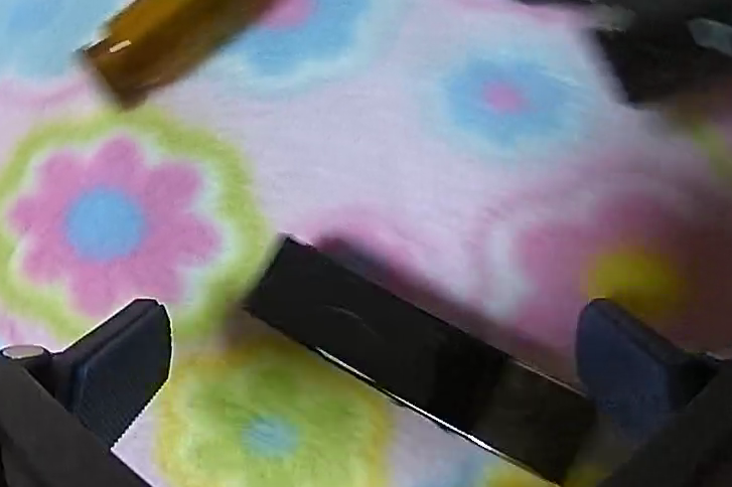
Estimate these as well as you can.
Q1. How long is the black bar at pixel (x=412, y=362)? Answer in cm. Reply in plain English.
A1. Based on the photo, the length of the black bar at pixel (x=412, y=362) is estimated at 7.6 cm.

